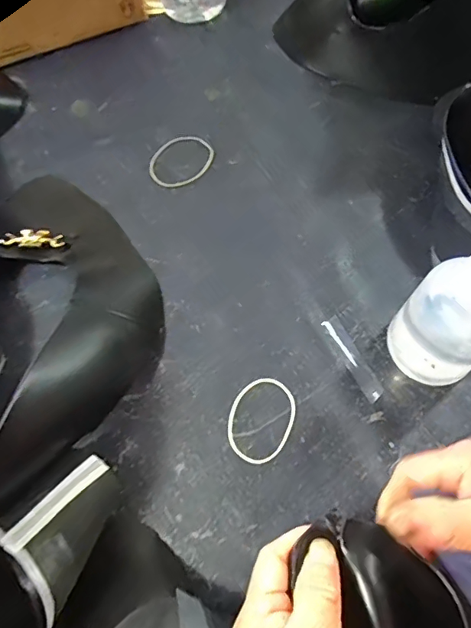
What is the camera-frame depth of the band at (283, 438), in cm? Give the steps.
Edges: (260, 377), (260, 466)
True size across the view ~ 6.4 cm
Size in pixels = 466 - 377 = 89 px
Focal length ~ 470 px
Depth = focal length * true size / size in pixels = 470 * 6.4 / 89 = 33.8 cm
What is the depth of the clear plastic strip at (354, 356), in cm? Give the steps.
Edges: (327, 319), (379, 400)
True size across the view ~ 7.3 cm
Size in pixels = sqrt((379 - 327)**2 + (400 - 319)**2) = 96 px
Depth = focal length * true size / size in pixels = 470 * 7.3 / 96 = 35.7 cm
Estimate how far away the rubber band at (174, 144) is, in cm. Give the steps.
Edges: (149, 162), (213, 162)
True size across the view ~ 6.1 cm
Size in pixels = 213 - 149 = 64 px
Depth = focal length * true size / size in pixels = 470 * 6.1 / 64 = 44.8 cm
